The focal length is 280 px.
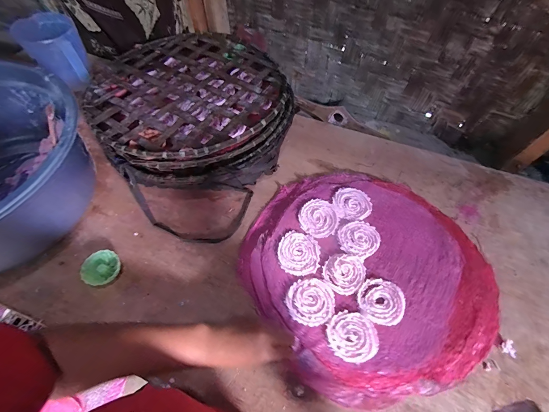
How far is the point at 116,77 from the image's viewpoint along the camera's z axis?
60.5 cm

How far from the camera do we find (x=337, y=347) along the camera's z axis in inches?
16.65

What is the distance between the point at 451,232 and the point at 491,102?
39.1 cm

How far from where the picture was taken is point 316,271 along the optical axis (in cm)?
49.5

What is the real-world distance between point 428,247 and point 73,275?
2.120 ft

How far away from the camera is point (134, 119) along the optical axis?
0.543 metres

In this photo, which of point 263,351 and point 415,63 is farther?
point 415,63

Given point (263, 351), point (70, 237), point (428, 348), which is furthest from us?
point (70, 237)

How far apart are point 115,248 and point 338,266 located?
1.392 feet

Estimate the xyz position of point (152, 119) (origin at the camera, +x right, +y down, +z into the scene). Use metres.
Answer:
(-0.231, -0.163, 0.522)

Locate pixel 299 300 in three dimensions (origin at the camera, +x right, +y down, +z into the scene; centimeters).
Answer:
(4.1, 15.7, 46.1)

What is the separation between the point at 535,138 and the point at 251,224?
0.666 metres

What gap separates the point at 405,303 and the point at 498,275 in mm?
193

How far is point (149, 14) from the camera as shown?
2.303ft

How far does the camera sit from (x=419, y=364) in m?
0.416

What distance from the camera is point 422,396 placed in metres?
0.405

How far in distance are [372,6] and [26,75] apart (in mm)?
758

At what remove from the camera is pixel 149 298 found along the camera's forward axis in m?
0.481

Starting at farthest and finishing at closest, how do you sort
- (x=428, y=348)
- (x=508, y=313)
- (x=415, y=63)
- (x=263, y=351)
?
(x=415, y=63), (x=508, y=313), (x=428, y=348), (x=263, y=351)

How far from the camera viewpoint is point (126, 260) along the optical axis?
521mm

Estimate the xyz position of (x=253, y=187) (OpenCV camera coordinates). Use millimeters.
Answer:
(-45, -40, 600)

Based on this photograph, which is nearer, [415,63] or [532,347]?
[532,347]

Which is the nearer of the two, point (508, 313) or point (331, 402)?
point (331, 402)
